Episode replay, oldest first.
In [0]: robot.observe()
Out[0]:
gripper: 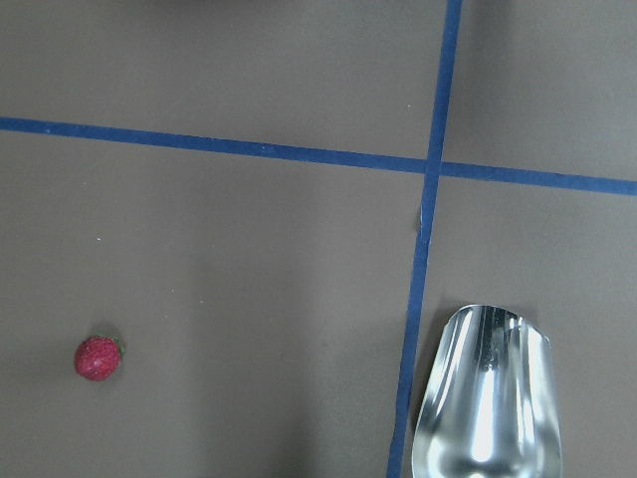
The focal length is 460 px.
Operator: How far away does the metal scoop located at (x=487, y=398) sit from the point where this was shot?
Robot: 12.5 in from the camera.
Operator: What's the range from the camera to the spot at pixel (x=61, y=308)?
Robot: The depth is 13.9 in.
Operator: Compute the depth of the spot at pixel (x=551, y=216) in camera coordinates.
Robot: Depth: 12.8 in.
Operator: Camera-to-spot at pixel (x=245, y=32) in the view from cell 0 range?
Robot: Depth: 13.0 in.
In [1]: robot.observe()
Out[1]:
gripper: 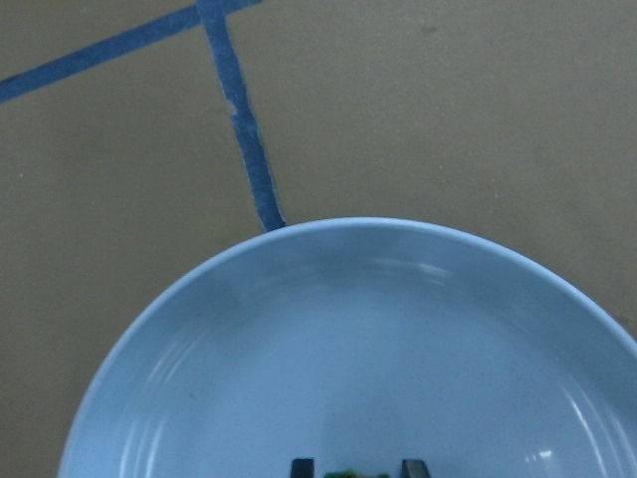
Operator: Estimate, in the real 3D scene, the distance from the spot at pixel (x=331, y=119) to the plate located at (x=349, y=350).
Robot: Best guess: 3.4 in.
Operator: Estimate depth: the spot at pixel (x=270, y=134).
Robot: It's roughly 7.1 in from the lens.
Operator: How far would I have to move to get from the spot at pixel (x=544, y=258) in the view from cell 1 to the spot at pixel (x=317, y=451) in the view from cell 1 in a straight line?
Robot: I'd say 4.1 in.
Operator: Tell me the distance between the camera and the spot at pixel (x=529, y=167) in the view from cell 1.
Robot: Its depth is about 6.5 in.
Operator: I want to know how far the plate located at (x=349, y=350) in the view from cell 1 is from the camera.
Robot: Roughly 6.4 in.
